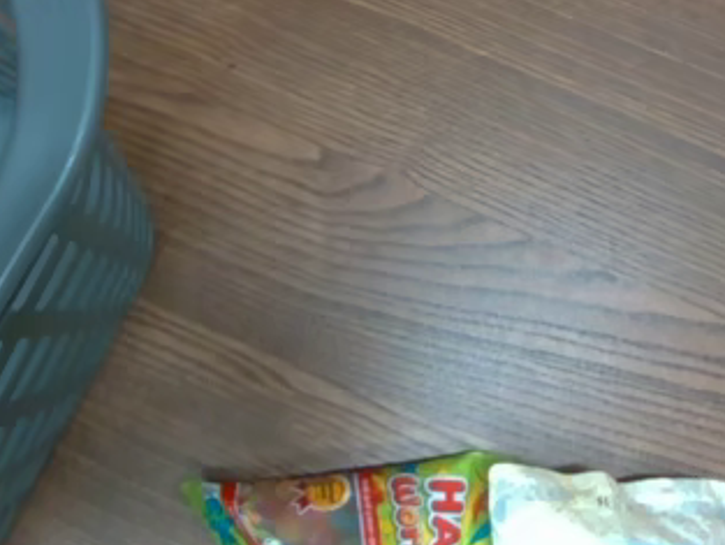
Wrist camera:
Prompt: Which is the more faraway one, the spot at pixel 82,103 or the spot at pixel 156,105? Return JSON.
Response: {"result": "spot at pixel 156,105"}

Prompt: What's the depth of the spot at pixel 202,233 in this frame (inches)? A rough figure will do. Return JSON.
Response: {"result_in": 17}

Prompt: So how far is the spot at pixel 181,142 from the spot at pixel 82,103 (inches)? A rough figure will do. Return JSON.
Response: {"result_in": 11}

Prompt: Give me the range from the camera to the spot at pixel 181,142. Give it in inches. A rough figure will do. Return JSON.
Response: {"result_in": 17}

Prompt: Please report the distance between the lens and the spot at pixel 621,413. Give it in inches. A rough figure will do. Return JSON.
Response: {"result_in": 17}

